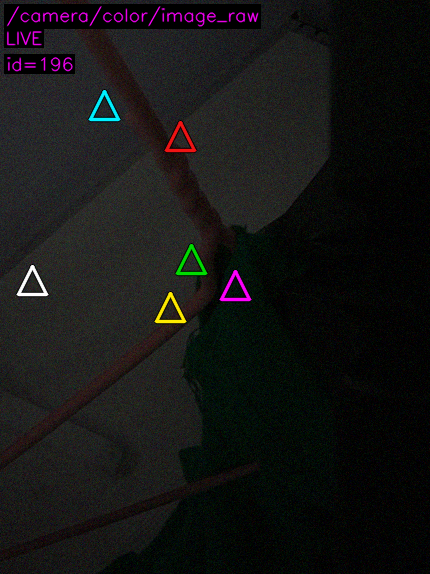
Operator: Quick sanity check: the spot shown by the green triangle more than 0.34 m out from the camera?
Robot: yes
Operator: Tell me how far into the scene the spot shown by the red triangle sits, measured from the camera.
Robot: Looking through the camera, the spot shown by the red triangle is about 0.660 m away.
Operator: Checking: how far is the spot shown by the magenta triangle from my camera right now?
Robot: The depth of the spot shown by the magenta triangle is 0.112 m.
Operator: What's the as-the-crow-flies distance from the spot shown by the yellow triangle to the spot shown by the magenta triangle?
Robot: The 3D distance between the spot shown by the yellow triangle and the spot shown by the magenta triangle comes to 0.442 m.
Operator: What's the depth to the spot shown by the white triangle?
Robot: The image puts the spot shown by the white triangle at a depth of 0.616 m.
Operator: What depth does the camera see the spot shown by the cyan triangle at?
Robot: Relative to the camera, the spot shown by the cyan triangle sits at a depth of 0.611 m.
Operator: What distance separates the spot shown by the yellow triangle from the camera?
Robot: Looking through the camera, the spot shown by the yellow triangle is about 0.550 m away.
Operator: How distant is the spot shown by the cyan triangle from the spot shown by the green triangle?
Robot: The spot shown by the cyan triangle lies at a distance from the spot shown by the green triangle of about 0.231 m.
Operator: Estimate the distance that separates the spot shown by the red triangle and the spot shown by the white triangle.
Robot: The distance of the spot shown by the red triangle from the spot shown by the white triangle is about 0.272 m.
